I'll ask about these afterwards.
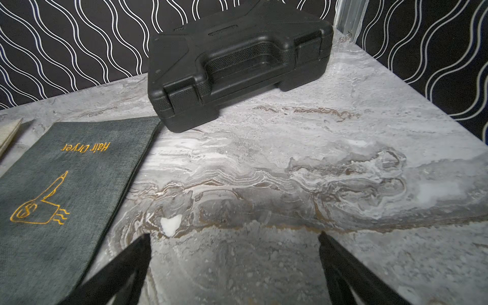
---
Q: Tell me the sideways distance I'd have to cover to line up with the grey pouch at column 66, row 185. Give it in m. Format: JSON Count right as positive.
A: {"right_m": -0.213}
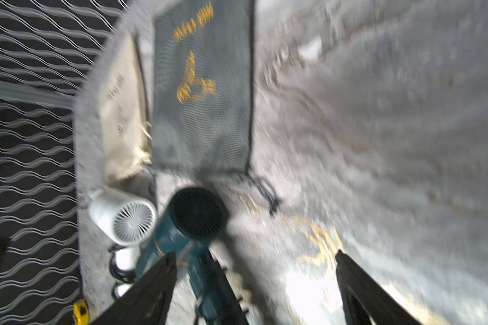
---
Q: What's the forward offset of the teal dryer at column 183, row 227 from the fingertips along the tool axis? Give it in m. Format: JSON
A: {"result_m": 0.069}
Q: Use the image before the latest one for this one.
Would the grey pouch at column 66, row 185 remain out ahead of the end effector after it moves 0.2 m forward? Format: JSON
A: {"result": false}
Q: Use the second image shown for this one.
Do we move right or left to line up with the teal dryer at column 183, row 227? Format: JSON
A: {"result": "left"}
